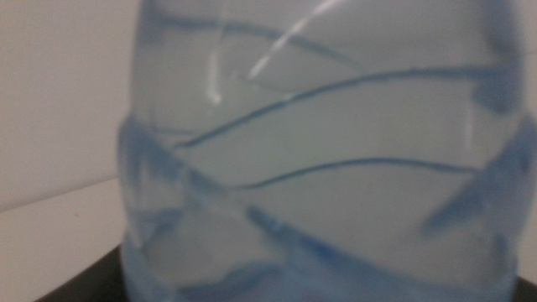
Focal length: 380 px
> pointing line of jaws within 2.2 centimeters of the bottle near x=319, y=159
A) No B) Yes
A
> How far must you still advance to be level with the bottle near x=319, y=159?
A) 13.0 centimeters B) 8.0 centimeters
A
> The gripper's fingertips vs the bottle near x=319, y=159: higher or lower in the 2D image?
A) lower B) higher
A
